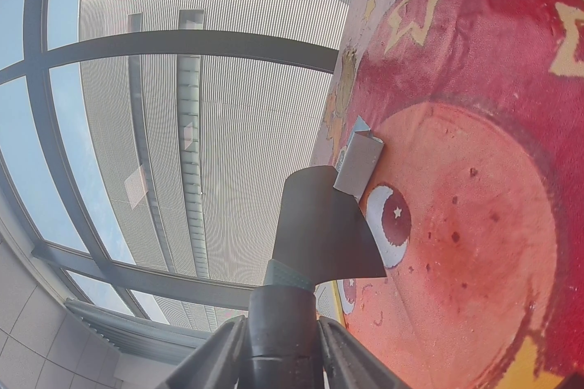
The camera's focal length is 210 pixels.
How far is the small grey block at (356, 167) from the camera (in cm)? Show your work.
Actual size ≈ 5.7 cm
Endpoints: (346, 193), (370, 132)
Size in pixels = √((370 − 346)² + (193 − 132)²) = 66 px
Distance from the camera = focal length × actual size ÷ size in pixels = 210 × 5.7 ÷ 66 = 18.1 cm
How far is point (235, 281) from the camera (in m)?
1.54
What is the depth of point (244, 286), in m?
1.54
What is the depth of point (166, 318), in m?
1.98
